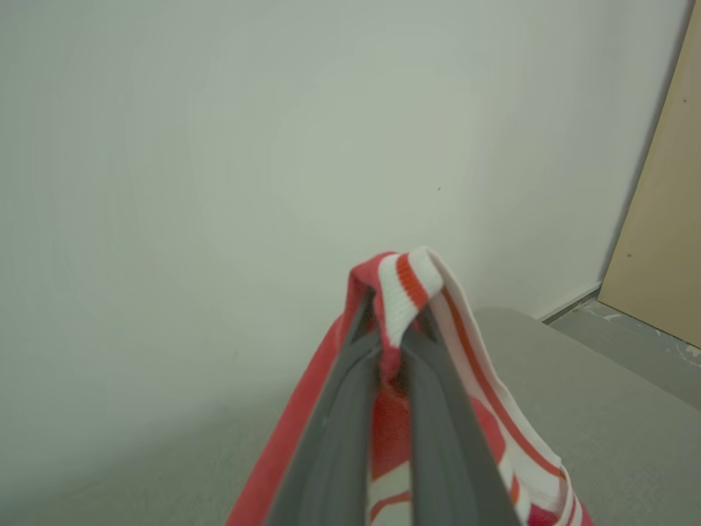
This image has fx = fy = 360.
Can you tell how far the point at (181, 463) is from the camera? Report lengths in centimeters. About 37.9 centimeters.
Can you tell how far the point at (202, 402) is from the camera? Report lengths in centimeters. About 55.0 centimeters.
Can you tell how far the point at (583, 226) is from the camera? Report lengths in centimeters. About 100.7 centimeters.
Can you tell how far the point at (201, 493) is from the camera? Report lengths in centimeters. About 34.3 centimeters.
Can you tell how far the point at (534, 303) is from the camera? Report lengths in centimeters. About 99.2 centimeters.
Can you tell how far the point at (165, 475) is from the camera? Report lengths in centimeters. About 36.4 centimeters.
